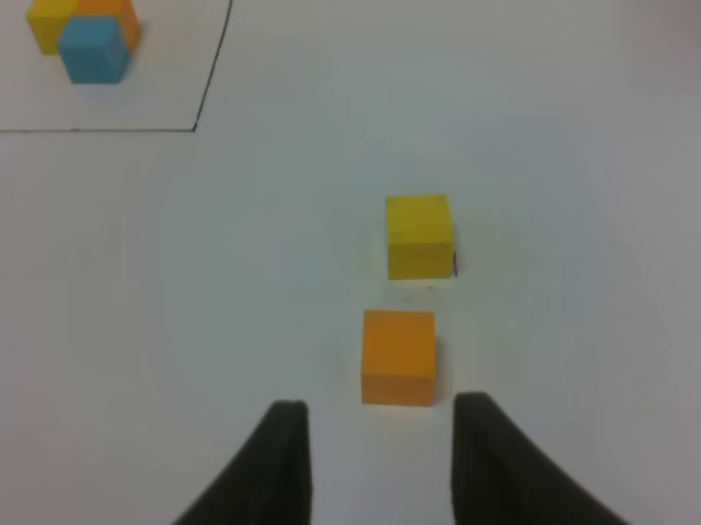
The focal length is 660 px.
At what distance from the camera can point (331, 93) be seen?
552 millimetres

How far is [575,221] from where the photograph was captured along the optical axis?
1.518ft

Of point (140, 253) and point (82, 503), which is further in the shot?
point (140, 253)

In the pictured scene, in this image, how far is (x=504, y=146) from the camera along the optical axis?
0.510 m

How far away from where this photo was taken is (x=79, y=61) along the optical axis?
1.773 feet

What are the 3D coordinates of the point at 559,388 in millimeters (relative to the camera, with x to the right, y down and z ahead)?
(123, 71, 386)

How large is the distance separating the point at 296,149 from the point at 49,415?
0.837 feet

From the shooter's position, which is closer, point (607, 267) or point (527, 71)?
point (607, 267)

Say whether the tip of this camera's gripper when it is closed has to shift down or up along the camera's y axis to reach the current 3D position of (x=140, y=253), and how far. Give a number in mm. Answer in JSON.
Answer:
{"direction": "up", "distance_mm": 40}

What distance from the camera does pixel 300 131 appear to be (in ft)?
1.719

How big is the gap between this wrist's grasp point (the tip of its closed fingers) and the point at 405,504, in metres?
0.247

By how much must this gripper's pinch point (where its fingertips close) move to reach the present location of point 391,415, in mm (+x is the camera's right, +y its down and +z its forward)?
(20, 54, 258)

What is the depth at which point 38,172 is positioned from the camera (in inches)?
19.76

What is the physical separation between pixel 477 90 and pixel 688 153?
16.9 centimetres

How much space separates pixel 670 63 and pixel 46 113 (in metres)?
0.523

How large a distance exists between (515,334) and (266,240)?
6.99 inches

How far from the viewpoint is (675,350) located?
1.310 ft

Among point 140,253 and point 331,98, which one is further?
point 331,98

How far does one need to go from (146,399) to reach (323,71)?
1.056 ft

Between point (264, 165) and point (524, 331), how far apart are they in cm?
22.8

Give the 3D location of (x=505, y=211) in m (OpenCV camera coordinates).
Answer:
(0.112, -0.039, 0.470)

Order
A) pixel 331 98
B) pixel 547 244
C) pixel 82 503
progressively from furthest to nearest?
pixel 331 98 > pixel 547 244 > pixel 82 503

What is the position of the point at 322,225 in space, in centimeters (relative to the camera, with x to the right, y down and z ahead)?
(-1.8, -2.9, 46.4)

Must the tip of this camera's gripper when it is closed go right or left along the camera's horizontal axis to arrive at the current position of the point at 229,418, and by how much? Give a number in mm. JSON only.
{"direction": "left", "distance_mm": 72}

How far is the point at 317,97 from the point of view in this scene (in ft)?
1.800

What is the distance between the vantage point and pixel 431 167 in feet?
1.631

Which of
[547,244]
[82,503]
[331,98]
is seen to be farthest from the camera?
[331,98]
